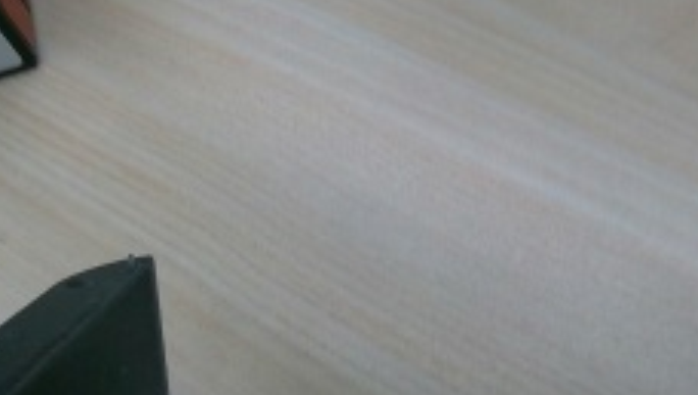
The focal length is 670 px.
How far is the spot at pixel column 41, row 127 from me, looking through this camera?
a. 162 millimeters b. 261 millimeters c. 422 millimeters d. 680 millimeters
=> a
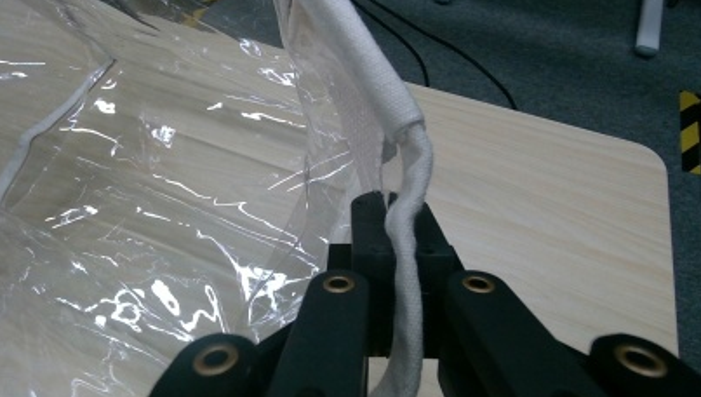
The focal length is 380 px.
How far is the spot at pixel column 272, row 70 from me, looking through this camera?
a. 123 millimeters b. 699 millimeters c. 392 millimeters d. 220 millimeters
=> c
